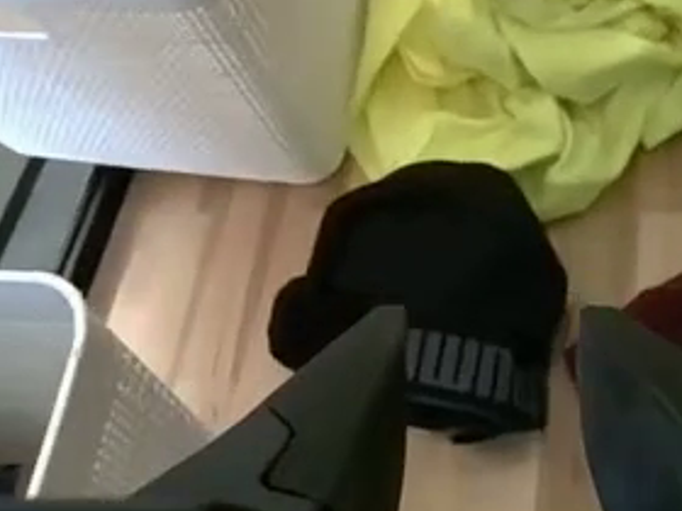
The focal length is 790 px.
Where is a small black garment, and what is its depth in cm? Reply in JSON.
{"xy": [434, 266], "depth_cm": 36.4}
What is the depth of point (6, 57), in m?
0.412
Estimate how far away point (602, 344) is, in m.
0.093
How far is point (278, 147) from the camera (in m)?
0.448
